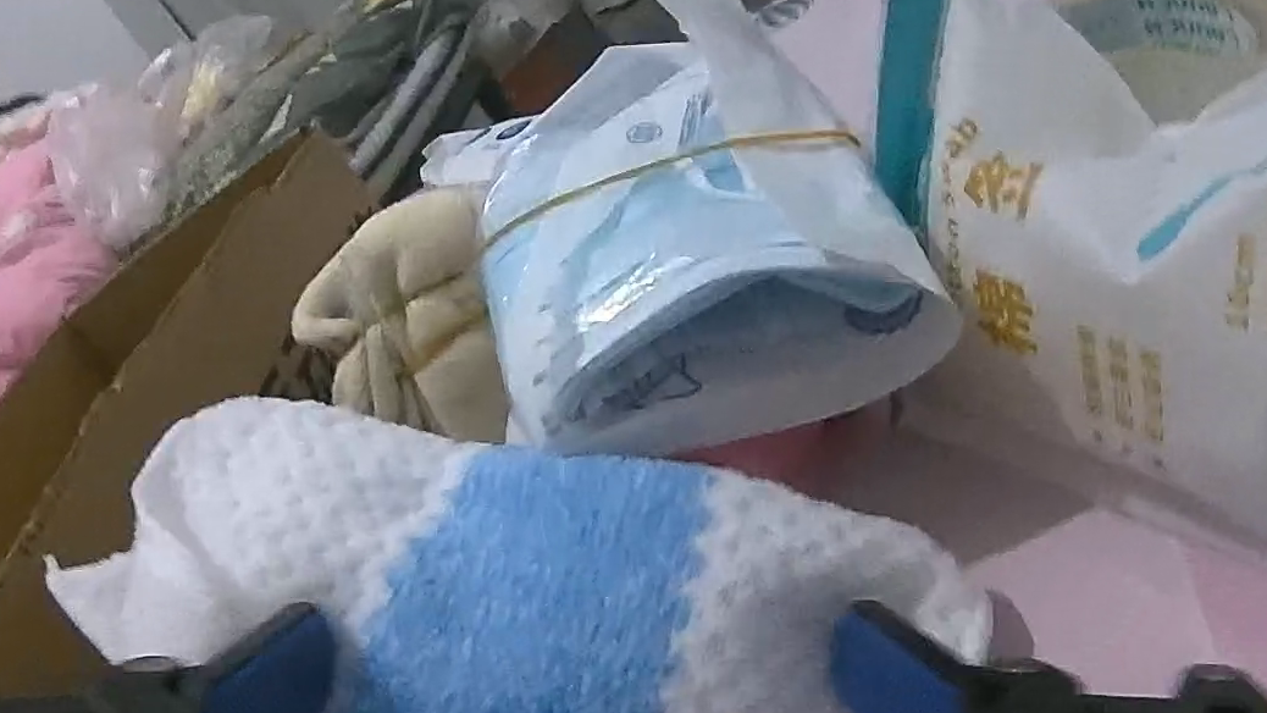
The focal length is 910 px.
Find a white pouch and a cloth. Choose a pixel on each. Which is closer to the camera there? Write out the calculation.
White pouch: at (703, 270), depth ≈ 16.2 cm
Cloth: at (588, 656), depth ≈ 13.7 cm
Comparison: 13.7 < 16.2
Closer: cloth
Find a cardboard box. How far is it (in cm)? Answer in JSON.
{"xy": [188, 330], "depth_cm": 27.5}
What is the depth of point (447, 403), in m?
0.242
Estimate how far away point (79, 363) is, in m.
0.471
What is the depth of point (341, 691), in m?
0.135
